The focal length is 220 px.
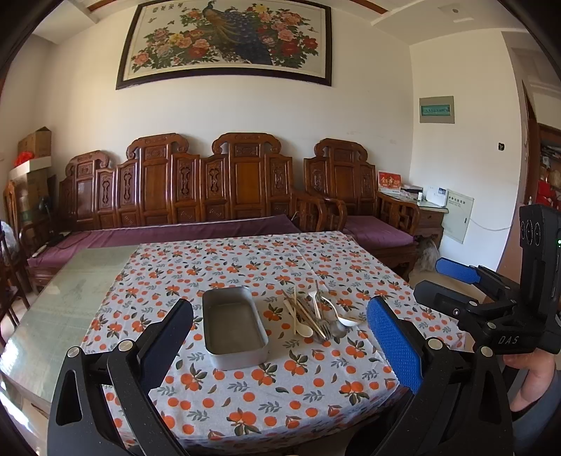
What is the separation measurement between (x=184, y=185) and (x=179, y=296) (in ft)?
3.708

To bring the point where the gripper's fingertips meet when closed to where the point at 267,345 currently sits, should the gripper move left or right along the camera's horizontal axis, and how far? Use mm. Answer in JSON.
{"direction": "left", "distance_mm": 25}

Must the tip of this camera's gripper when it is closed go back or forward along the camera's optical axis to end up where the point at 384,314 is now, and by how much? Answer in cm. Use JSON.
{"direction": "back", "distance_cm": 3.5}

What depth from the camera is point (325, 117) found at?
63.21 inches

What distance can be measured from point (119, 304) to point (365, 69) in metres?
2.431

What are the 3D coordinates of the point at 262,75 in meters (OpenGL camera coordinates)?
(-0.138, 1.289, -1.343)

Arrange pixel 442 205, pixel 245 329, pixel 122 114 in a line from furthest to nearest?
1. pixel 442 205
2. pixel 122 114
3. pixel 245 329

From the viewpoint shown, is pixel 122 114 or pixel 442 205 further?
pixel 442 205

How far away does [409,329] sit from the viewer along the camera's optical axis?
8.0 centimetres

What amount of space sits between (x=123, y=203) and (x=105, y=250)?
0.773 meters

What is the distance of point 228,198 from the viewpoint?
60.75 inches

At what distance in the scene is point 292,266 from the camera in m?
0.756

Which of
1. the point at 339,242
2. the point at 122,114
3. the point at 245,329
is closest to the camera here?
the point at 245,329

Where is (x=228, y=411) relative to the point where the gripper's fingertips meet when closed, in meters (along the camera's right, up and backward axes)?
(-0.088, -0.261, -0.144)

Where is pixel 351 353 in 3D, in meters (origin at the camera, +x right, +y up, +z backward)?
(0.156, -0.251, -0.406)

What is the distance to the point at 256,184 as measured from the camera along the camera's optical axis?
1581 millimetres

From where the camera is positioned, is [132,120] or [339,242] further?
[132,120]

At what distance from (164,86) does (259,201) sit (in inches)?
49.02

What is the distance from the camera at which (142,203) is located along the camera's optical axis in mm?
1377

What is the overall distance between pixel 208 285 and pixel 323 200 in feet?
2.614

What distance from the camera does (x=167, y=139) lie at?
4.374ft

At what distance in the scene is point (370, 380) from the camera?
334 millimetres

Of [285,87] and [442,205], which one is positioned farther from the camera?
[442,205]

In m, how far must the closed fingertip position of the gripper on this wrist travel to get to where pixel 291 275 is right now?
0.579

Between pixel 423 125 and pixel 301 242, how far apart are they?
78.15 inches

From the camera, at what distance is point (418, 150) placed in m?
1.806

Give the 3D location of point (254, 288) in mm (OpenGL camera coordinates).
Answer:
(-77, -147, -630)
